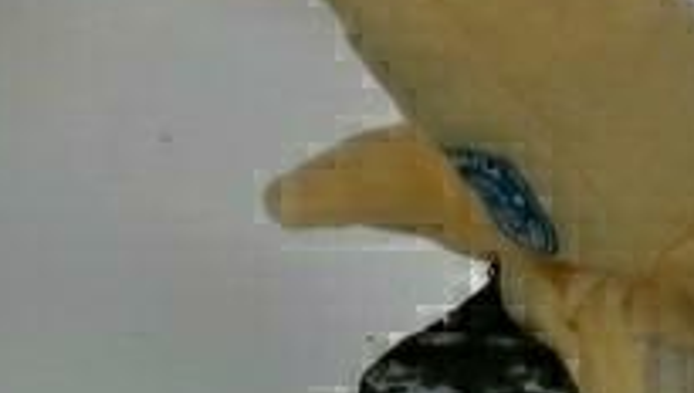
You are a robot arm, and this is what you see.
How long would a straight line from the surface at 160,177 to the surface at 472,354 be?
18.3 centimetres.
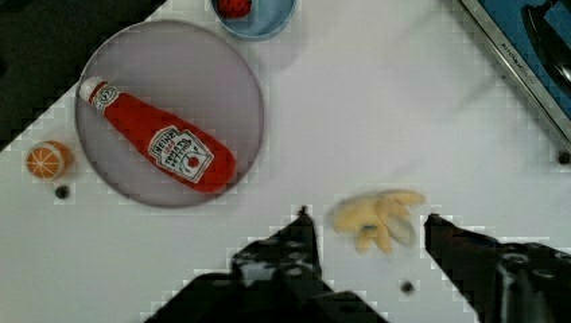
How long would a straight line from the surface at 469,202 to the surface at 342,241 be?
18.9 centimetres.
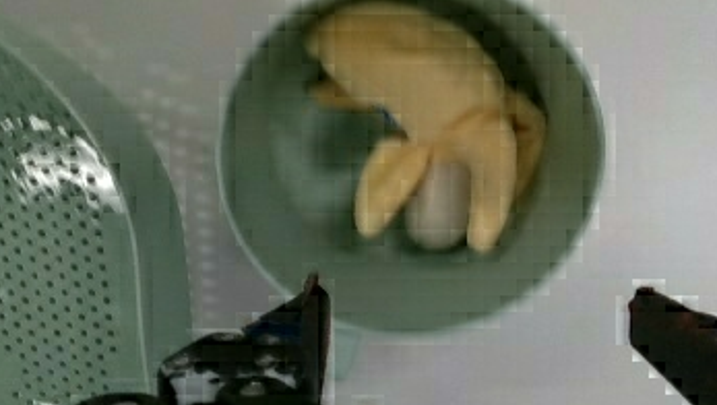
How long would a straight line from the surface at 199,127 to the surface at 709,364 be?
23.0 centimetres.
